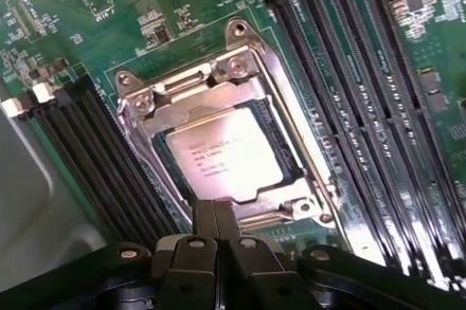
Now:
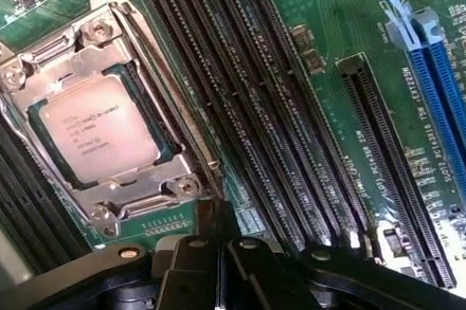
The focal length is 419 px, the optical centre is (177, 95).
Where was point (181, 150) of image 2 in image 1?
[303, 175]
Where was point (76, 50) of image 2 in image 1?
[210, 84]
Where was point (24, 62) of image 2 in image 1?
[156, 93]
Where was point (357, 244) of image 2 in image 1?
[461, 258]
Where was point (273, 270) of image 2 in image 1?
on the gripper
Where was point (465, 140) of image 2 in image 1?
out of view
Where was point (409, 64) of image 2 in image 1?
out of view
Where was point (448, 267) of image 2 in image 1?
out of view
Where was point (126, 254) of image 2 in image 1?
on the gripper
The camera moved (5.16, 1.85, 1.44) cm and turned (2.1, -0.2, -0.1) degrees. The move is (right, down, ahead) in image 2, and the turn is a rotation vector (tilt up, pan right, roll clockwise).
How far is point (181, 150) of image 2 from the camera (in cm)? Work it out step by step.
Same point in image 1: (303, 175)
Lens distortion: small
Without the rotation = (303, 175) rotated by (-2.1, 0.2, 0.1) degrees = (305, 191)
Shift in x = 305 - 181 = 124 px
Pixels from centre = 305 - 177 = 128 px
Depth = (focal length · move right - pixels from centre · move ahead) / shift = (419 · 5.16 - 128 · 1.44) / 124 = (2162.04 - 184.32) / 124 = 1977.72 / 124 = 15.9 cm
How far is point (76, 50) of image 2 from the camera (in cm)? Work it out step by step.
Same point in image 1: (210, 84)
Lens distortion: small
Without the rotation = (210, 84) rotated by (-2.1, 0.2, 0.1) degrees = (211, 99)
Shift in x = 211 - 76 = 135 px
Pixels from centre = 211 - 177 = 34 px
Depth = (focal length · move right - pixels from centre · move ahead) / shift = (419 · 5.16 - 34 · 1.44) / 135 = (2162.04 - 48.96) / 135 = 2113.08 / 135 = 15.7 cm
